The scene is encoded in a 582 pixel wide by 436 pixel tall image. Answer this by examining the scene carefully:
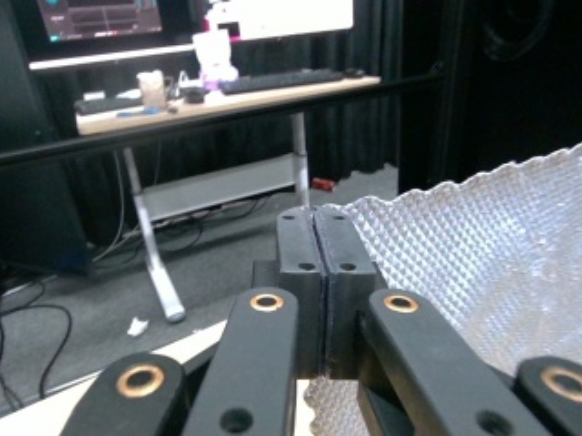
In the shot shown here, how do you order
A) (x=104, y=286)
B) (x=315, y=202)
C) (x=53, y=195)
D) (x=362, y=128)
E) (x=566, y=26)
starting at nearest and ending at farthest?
(x=566, y=26)
(x=53, y=195)
(x=104, y=286)
(x=315, y=202)
(x=362, y=128)

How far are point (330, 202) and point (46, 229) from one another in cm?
137.8

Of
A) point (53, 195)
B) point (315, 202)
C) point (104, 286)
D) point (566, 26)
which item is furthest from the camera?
point (315, 202)

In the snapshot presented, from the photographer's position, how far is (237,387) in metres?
0.052

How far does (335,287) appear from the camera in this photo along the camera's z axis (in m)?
0.081

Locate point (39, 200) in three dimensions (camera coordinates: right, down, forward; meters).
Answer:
(-0.891, -0.061, 1.345)

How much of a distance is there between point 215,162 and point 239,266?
24.04 inches

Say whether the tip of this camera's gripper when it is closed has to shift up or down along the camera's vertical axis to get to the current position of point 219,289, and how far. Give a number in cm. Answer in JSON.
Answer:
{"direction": "down", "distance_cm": 27.7}

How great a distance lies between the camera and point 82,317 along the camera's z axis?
1443 mm

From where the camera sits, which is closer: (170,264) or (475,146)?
(475,146)

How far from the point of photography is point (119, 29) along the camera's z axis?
1283mm

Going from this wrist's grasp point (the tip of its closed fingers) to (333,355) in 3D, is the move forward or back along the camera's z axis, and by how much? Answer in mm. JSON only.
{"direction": "back", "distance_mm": 29}

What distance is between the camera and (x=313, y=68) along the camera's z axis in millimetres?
2113

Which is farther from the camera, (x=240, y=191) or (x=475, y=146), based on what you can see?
(x=240, y=191)

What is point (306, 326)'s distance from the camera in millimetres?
83

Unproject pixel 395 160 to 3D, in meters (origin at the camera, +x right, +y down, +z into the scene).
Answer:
(0.695, -0.383, 2.679)

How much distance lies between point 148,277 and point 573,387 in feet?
5.676

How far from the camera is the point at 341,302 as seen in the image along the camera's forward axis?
82 mm

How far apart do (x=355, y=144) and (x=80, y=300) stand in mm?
1749

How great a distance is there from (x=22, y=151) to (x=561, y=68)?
1.452 metres

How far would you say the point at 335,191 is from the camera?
2.321 m

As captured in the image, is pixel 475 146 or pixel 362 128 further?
pixel 362 128

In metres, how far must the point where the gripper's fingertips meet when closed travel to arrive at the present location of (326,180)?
2.281

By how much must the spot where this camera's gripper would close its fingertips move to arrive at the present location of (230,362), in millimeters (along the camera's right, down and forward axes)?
(-13, 13, -58)

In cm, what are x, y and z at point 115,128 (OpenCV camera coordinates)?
(-46.7, -23.9, 102.4)

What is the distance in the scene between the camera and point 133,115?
42.26 inches

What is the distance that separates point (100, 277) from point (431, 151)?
1450mm
